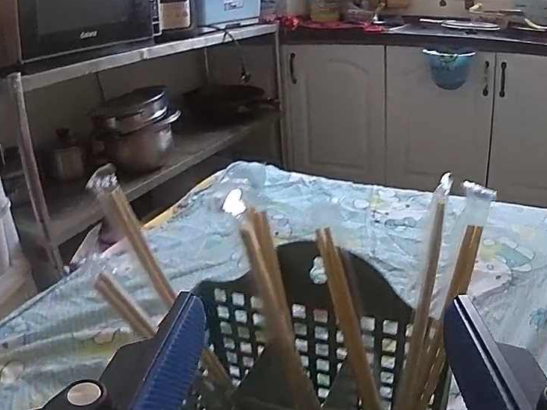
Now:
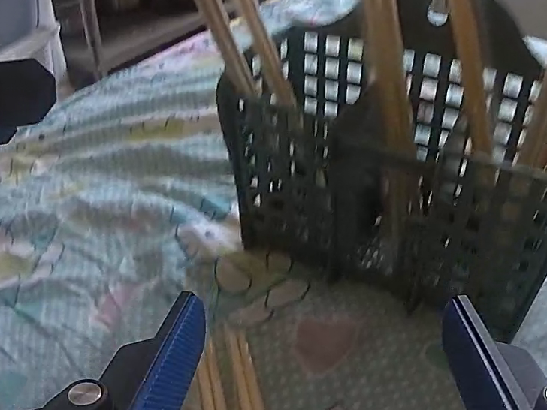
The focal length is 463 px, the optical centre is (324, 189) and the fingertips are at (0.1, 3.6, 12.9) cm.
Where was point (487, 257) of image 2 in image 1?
out of view
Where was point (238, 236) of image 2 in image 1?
out of view
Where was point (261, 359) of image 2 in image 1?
out of view
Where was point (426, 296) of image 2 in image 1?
out of view
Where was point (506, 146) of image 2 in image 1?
[392, 374]
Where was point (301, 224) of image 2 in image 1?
out of view
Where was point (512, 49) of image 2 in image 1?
[384, 299]
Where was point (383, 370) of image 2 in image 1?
out of view
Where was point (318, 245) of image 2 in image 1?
out of view
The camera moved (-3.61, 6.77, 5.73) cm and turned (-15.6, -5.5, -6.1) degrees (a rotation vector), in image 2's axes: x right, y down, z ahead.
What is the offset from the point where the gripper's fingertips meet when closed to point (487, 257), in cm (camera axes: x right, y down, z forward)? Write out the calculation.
Same point in image 1: out of view, so can't triangulate
Depth by eye ≈ 20.6 cm
Right of the camera ≈ 7.7 cm
Down from the camera ≈ 3.2 cm
Offset = (right, down, depth) − fingertips = (7.7, 3.2, 20.6) − (0.1, 3.6, 12.9) = (7.6, -0.4, 7.7) cm
Is that point where the fingertips would close? no
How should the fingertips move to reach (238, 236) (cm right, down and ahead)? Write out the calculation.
Same point in image 1: out of view, so can't triangulate
Depth by eye ≈ 28.8 cm
Right of the camera = (x − centre x) × depth ÷ focal length = (238 − 324) × 28.8 ÷ 463 = -5.3 cm
Down from the camera = (y − centre y) × depth ÷ focal length = (236 − 189) × 28.8 ÷ 463 = 2.9 cm
Offset = (right, down, depth) − fingertips = (-5.3, 2.9, 28.8) − (0.1, 3.6, 12.9) = (-5.4, -0.7, 15.9) cm
Is that point where the fingertips would close? no
